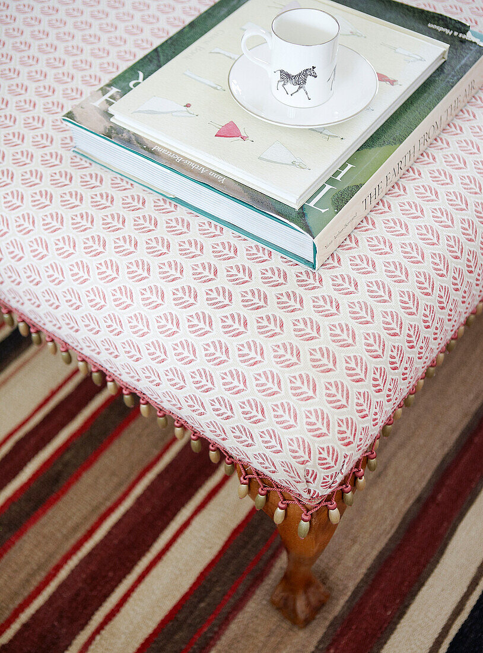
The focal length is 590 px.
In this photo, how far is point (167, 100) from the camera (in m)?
0.55

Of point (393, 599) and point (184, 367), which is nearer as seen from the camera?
point (184, 367)

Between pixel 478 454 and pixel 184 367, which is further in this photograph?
pixel 478 454

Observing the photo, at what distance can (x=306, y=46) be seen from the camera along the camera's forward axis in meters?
0.49

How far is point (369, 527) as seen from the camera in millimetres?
744

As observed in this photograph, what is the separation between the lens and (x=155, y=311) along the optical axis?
474 mm

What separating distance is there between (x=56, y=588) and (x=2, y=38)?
2.11 feet

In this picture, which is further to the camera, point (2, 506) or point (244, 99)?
point (2, 506)

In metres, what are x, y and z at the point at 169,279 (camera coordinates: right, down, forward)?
(-0.06, -0.04, 0.48)

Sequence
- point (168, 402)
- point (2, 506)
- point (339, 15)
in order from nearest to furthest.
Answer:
point (168, 402), point (339, 15), point (2, 506)

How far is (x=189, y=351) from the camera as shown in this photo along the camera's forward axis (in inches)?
18.1

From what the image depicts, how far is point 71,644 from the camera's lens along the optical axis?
67 centimetres

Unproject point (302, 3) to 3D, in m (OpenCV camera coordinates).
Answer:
(0.06, -0.34, 0.63)

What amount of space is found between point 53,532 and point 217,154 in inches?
20.6

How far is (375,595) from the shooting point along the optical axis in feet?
2.27

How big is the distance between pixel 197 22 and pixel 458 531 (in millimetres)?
667

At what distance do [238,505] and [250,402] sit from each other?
371mm

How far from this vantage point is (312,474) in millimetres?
433

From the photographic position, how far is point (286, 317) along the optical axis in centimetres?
46

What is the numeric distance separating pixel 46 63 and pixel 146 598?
62 cm

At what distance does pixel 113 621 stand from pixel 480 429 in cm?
54

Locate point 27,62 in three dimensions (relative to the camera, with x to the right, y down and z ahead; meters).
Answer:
(-0.23, -0.29, 0.65)

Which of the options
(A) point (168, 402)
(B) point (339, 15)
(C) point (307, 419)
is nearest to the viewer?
(C) point (307, 419)
